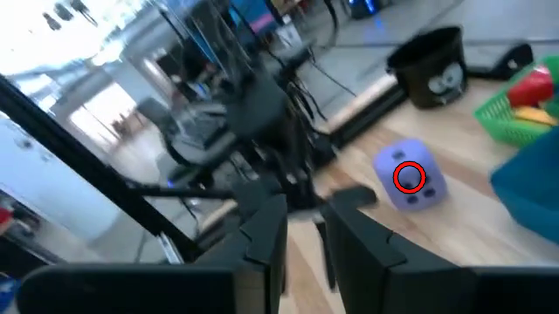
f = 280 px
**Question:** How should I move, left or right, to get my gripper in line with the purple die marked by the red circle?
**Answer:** To bring the tool in line with the purple die marked by the red circle, nudge it right.

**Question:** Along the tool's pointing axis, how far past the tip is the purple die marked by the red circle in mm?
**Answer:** For the fingertips to be even with the purple die marked by the red circle, the arm must advance 265 millimeters.

